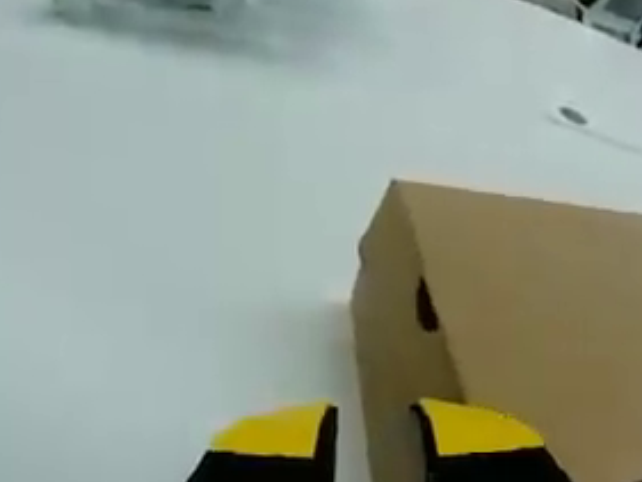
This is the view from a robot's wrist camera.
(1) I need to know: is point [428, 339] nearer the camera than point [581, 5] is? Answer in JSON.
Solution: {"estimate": true}
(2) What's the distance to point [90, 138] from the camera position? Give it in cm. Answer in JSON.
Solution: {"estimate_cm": 33.3}
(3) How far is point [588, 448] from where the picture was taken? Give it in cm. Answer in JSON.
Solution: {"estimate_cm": 12.3}
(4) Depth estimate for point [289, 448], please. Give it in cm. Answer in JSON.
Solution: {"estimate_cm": 9.4}
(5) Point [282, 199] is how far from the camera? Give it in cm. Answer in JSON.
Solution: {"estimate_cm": 32.7}
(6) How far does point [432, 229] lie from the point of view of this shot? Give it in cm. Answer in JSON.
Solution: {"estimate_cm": 19.1}
